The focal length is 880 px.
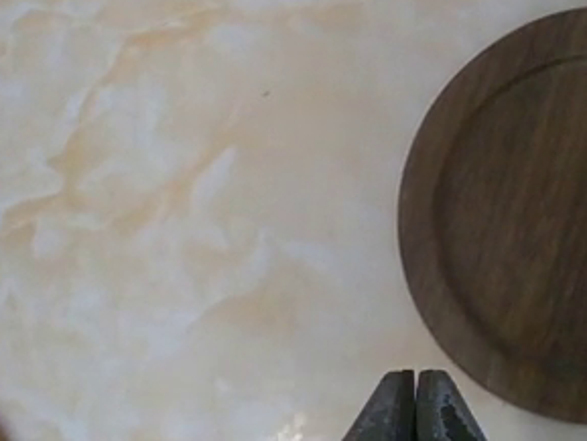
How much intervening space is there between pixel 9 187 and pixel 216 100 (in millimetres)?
72

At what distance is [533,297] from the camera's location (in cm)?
18.6

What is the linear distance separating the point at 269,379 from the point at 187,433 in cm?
2.8

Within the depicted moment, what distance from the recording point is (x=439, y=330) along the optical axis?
0.197m

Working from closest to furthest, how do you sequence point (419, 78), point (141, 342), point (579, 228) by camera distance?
point (579, 228)
point (419, 78)
point (141, 342)

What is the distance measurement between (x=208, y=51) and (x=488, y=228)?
9.3 cm

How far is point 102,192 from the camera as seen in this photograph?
253 millimetres

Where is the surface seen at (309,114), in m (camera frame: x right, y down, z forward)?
(0.005, -0.026, 0.224)

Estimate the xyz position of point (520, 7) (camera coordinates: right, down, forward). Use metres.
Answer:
(0.053, -0.049, 0.200)

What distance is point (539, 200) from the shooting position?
0.615ft

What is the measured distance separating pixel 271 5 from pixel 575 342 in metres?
0.116

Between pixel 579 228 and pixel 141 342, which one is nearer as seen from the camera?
pixel 579 228

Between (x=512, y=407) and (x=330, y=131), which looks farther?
(x=330, y=131)

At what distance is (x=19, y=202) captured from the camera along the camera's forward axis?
0.878 feet

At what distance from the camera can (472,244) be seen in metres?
0.195

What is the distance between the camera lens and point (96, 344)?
0.249m

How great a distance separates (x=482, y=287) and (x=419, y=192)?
27mm

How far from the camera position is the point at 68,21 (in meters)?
0.265

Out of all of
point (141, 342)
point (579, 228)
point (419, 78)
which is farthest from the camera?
point (141, 342)

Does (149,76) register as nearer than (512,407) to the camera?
No

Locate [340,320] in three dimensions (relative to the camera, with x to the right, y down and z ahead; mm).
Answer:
(12, 24, 214)

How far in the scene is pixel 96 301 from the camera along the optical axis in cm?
25.1

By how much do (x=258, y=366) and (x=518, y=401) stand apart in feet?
0.225
